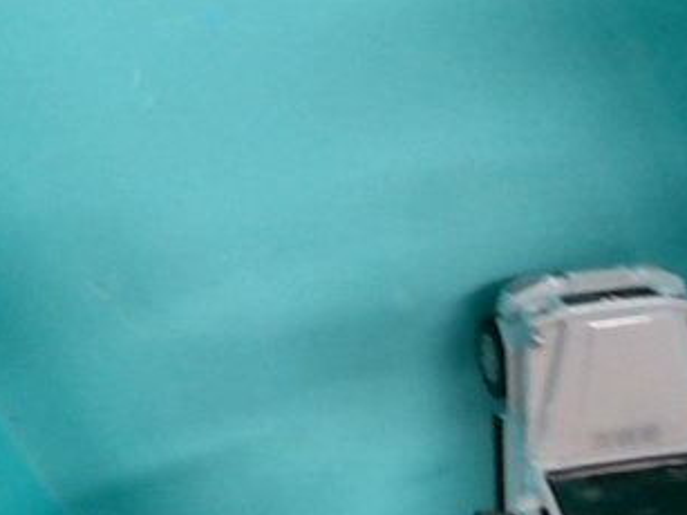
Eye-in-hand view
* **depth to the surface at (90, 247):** 0.223 meters
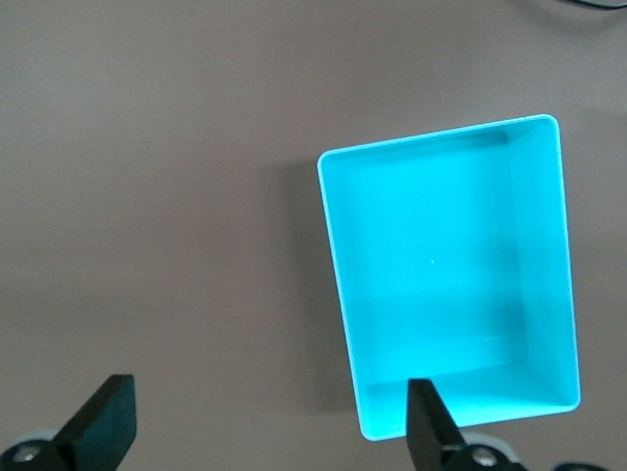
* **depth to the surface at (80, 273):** 0.585 meters
